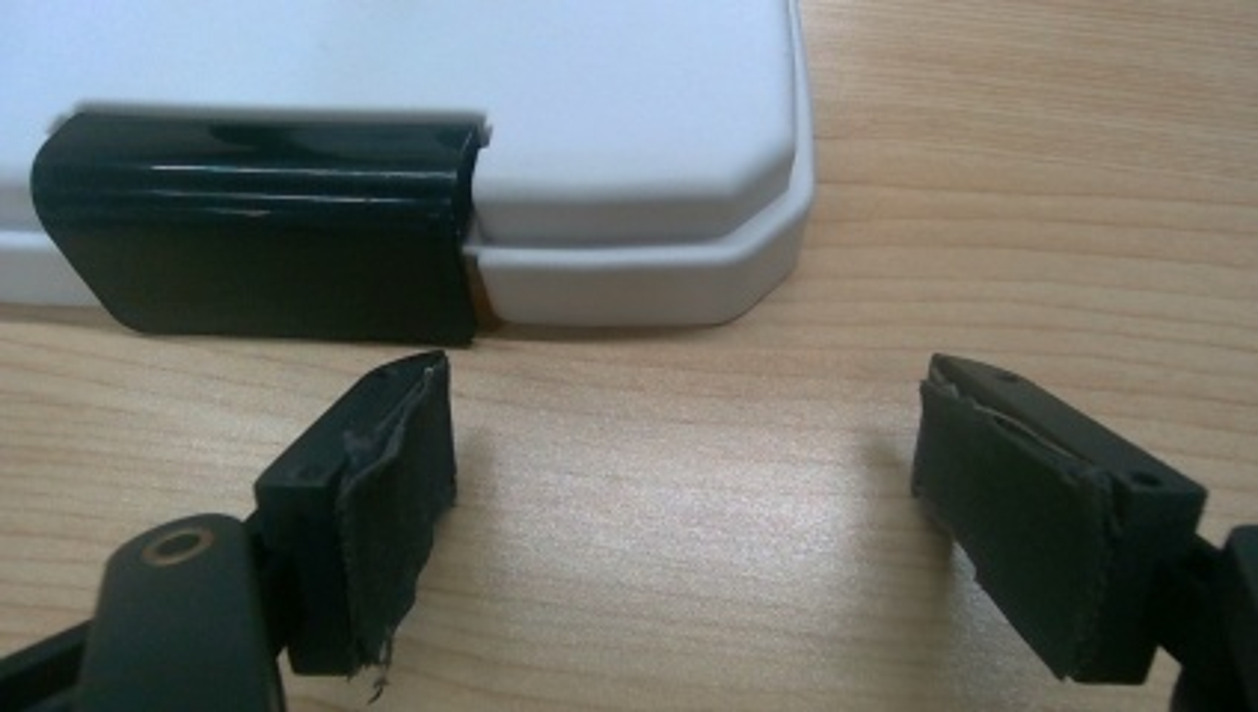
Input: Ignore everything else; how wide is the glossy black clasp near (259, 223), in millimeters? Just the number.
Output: 40
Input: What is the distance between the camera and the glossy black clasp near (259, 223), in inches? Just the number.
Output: 4.0
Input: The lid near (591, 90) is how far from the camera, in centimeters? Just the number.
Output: 11.0
